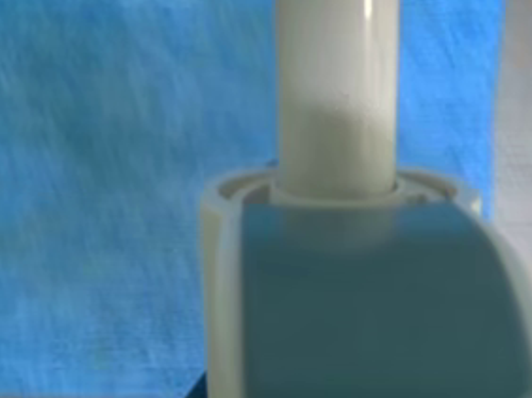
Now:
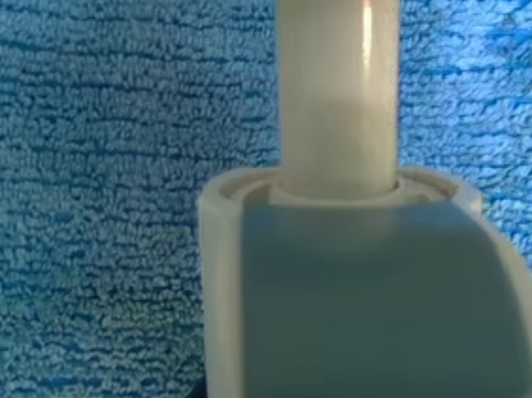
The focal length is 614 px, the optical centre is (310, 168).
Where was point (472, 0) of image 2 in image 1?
out of view
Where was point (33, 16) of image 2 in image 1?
out of view
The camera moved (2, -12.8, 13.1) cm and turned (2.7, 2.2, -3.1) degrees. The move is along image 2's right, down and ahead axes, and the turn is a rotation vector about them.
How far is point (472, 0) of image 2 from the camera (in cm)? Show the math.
In image 1: out of view, so can't triangulate
Depth by eye ~ 13.2 cm
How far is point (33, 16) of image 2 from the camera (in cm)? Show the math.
In image 1: out of view, so can't triangulate
Depth by eye ~ 13.0 cm
